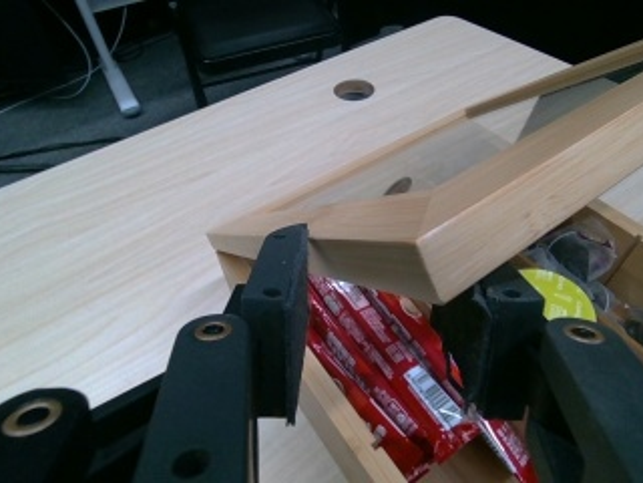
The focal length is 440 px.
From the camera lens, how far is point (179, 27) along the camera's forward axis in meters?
1.08

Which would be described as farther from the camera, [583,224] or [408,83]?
[408,83]

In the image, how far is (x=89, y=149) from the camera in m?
1.56

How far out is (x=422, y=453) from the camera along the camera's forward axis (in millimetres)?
203

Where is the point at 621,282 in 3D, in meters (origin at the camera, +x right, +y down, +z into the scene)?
(0.200, 0.027, 0.281)

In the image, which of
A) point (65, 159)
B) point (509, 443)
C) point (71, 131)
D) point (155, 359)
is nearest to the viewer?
point (509, 443)

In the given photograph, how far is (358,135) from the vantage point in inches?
18.58

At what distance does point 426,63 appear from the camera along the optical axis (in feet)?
1.85

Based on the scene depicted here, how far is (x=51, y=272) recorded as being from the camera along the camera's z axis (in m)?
0.37

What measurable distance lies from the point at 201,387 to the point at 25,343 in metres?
0.34

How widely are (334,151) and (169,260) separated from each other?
0.646ft

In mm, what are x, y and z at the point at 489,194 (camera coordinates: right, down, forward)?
(33, -9, 83)

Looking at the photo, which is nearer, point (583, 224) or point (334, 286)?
point (334, 286)

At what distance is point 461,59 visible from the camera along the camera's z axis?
56.8 cm

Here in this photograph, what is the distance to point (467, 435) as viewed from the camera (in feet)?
0.68

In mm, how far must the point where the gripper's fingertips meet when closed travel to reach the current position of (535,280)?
165

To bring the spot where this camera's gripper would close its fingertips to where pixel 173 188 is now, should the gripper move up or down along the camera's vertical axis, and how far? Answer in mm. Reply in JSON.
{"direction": "up", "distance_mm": 60}

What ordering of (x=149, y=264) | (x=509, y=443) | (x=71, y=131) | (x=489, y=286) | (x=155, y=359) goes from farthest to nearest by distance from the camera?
(x=71, y=131)
(x=149, y=264)
(x=155, y=359)
(x=509, y=443)
(x=489, y=286)

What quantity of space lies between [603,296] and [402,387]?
5.99 inches

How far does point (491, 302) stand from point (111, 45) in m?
2.23

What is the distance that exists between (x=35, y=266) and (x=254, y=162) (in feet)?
0.71

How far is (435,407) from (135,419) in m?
0.18

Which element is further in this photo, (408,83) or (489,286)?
(408,83)

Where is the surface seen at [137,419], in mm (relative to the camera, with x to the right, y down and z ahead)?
(-28, 27, 66)

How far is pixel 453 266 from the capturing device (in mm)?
80

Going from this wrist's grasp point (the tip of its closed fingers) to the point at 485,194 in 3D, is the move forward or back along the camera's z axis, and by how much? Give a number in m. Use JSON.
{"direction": "back", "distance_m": 0.029}

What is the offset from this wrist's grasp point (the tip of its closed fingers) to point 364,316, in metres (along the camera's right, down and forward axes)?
(0.010, 0.035, 0.130)
